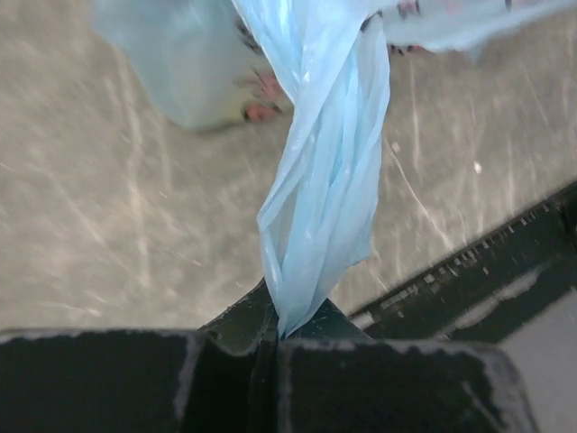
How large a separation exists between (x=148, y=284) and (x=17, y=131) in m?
0.163

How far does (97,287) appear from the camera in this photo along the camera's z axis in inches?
13.45

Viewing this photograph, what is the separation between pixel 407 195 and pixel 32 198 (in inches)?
13.67

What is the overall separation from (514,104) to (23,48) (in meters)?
0.496

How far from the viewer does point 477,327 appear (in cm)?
43.0

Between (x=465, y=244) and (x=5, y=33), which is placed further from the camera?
(x=465, y=244)

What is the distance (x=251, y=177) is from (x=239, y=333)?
0.987ft

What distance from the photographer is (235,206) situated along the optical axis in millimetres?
369

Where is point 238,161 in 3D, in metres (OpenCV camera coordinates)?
(-0.046, -0.051, 0.369)

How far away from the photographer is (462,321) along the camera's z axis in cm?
42.6

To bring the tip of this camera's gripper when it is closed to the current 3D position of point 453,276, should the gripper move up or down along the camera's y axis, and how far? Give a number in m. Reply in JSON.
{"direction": "down", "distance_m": 0.049}

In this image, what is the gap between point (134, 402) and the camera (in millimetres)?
31

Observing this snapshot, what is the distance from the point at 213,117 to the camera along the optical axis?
1.167 feet

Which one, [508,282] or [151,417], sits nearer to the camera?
[151,417]

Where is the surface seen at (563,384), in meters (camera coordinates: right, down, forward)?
(0.346, 0.211, 0.464)

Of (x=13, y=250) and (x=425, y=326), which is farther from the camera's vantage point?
(x=425, y=326)

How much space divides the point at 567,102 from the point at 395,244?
297 mm

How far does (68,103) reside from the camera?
33.4cm

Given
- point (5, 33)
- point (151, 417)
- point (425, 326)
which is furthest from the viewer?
point (425, 326)

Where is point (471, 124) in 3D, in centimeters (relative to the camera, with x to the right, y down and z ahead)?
(20.9, -10.4, 43.0)

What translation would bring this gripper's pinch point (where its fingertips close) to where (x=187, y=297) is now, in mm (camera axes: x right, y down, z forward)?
(-93, 55, 210)

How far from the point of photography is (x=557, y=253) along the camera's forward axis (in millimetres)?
459

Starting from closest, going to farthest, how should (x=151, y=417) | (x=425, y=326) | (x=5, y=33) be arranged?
(x=151, y=417)
(x=5, y=33)
(x=425, y=326)

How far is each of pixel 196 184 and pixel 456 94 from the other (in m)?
0.299

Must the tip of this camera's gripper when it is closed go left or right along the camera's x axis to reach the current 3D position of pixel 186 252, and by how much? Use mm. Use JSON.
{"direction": "left", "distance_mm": 95}

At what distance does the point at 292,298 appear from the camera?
96mm

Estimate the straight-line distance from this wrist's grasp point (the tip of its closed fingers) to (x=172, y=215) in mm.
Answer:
232
